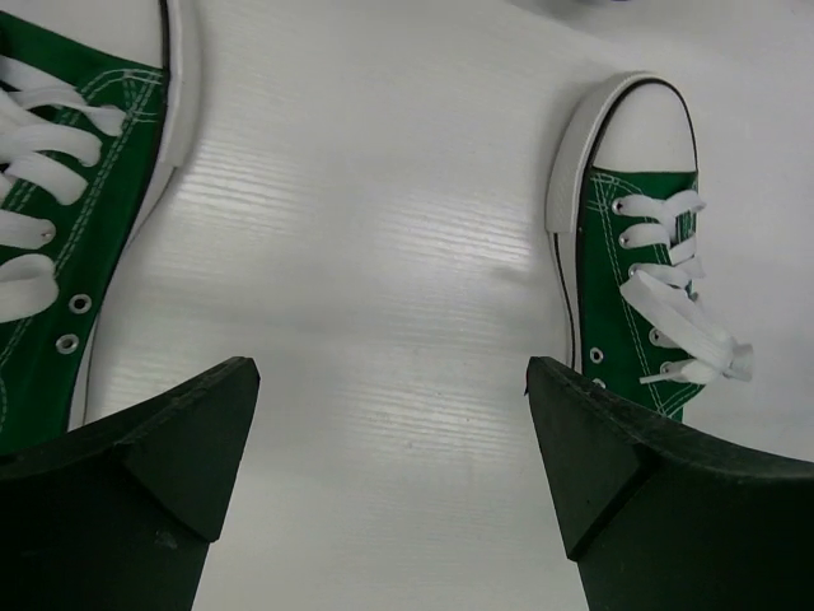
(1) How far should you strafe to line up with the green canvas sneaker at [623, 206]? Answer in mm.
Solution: Roughly 117 mm to the right for the green canvas sneaker at [623, 206].
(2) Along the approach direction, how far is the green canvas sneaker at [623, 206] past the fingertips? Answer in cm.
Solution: Approx. 12.2 cm.
